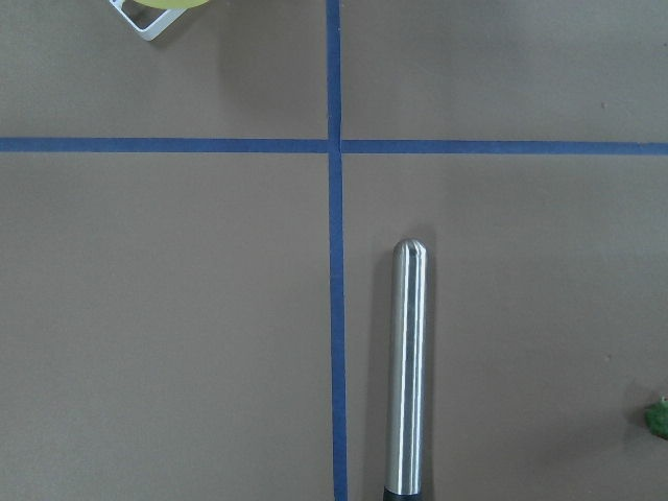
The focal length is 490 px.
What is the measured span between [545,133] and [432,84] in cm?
9.2

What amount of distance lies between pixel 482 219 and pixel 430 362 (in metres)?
0.111

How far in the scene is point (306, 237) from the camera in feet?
1.126

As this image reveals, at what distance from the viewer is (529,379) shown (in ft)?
1.180

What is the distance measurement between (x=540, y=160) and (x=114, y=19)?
31.7 cm

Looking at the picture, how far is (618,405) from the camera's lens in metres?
0.367

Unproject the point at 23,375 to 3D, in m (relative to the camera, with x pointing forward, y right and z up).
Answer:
(0.324, -0.208, -0.082)

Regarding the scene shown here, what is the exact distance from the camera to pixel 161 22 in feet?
1.058

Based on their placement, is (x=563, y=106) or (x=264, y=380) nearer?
(x=264, y=380)

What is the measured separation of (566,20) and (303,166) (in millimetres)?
227

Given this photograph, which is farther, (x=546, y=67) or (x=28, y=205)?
(x=546, y=67)

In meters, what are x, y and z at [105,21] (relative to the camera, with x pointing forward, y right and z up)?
(0.329, -0.156, 0.158)

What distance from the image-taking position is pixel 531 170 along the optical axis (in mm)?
360

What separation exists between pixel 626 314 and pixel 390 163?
21.3 centimetres

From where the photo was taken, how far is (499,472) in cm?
35.7

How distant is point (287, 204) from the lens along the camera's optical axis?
342 mm

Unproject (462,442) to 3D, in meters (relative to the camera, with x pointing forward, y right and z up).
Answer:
(0.355, 0.094, -0.138)

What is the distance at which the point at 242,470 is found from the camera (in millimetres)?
339

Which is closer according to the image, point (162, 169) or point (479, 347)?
point (162, 169)

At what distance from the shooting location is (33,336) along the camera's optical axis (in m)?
0.325

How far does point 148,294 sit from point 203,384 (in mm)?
72
